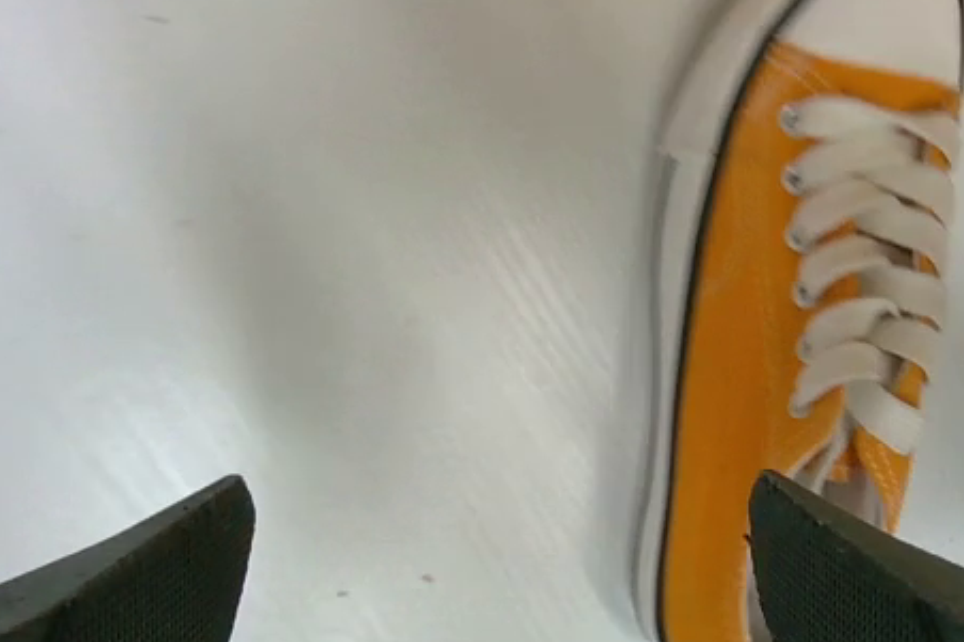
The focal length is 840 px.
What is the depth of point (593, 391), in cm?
28.3
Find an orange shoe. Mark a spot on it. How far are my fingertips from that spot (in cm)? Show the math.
Where the fingertips would meet: pixel (493, 492), depth ≈ 14.9 cm
Orange shoe: pixel (811, 148), depth ≈ 24.1 cm
Forward = object depth − fingertip depth = 24.1 − 14.9 = 9.2 cm
Right of the fingertips ≈ 9.1 cm
Down from the fingertips ≈ -8.8 cm
Total distance = √(forward² + right² + down²) = √(9.2² + 9.1² + (-8.8)²) = 15.6 cm
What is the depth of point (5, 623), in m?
0.083
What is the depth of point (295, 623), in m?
0.274
